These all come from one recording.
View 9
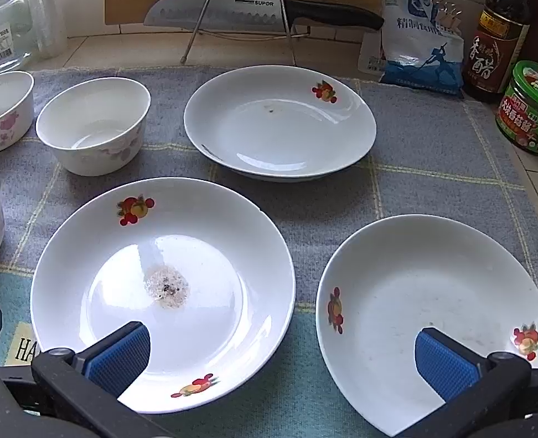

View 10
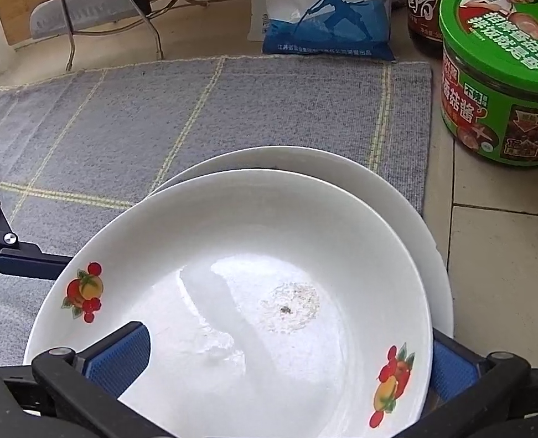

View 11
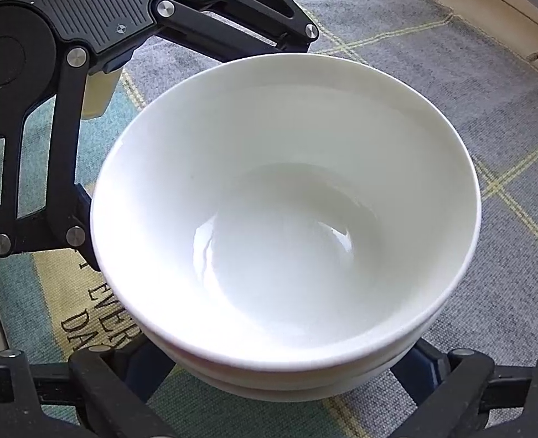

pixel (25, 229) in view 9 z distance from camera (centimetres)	32.0
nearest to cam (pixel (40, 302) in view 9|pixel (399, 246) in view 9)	pixel (40, 302) in view 9
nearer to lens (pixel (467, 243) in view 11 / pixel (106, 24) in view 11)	pixel (467, 243) in view 11
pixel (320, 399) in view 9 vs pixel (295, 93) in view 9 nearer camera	pixel (320, 399) in view 9
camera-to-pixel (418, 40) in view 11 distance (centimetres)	30.6
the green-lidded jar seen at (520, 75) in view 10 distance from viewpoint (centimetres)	16.4
